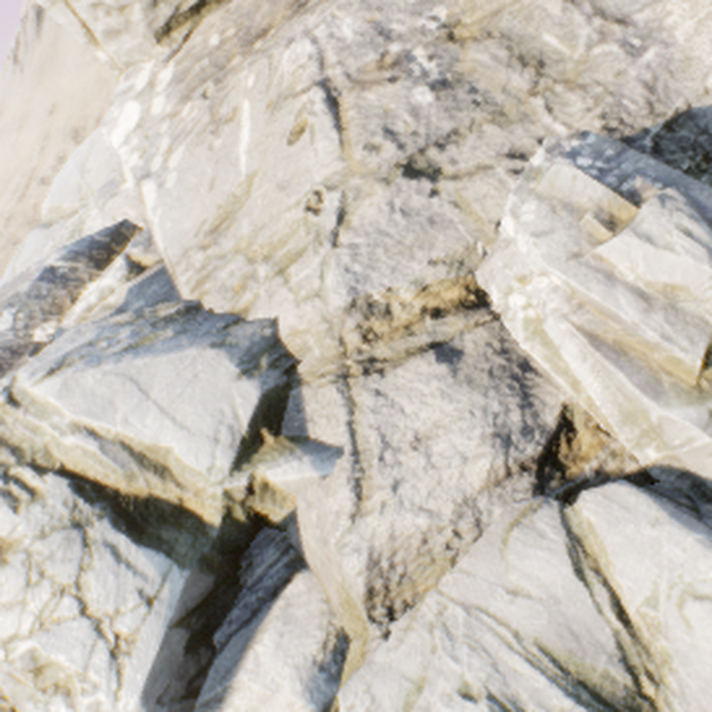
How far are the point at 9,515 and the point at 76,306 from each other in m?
4.47

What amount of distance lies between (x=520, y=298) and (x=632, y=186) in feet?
5.63

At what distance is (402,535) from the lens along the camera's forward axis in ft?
30.1

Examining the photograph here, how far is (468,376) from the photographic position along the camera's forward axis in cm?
963

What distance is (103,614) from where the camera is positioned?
9.98 meters

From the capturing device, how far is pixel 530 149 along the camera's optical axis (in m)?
10.5

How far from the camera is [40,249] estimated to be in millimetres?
24700

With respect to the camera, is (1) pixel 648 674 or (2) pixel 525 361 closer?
(1) pixel 648 674

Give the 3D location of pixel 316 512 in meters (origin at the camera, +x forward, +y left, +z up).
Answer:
(9.71, 0.37, -1.63)

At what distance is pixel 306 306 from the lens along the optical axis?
35.8ft

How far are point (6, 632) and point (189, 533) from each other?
2.15 meters

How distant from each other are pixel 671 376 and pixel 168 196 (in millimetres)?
9236

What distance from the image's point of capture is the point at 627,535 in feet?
25.7

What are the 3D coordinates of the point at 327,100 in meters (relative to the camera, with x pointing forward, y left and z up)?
(12.14, 0.41, 3.86)

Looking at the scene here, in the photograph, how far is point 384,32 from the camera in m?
12.4

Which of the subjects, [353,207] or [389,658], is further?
[353,207]

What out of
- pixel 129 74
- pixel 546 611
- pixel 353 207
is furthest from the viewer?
pixel 129 74

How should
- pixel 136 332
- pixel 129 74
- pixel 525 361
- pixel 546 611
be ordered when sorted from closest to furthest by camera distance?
pixel 546 611 < pixel 525 361 < pixel 136 332 < pixel 129 74

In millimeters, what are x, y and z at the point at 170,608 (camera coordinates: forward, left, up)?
(9735, 1894, -2575)

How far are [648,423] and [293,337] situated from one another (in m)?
4.70

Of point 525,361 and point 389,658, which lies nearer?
point 389,658

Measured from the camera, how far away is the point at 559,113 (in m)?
10.6

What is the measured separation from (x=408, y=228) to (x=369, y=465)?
10.2ft
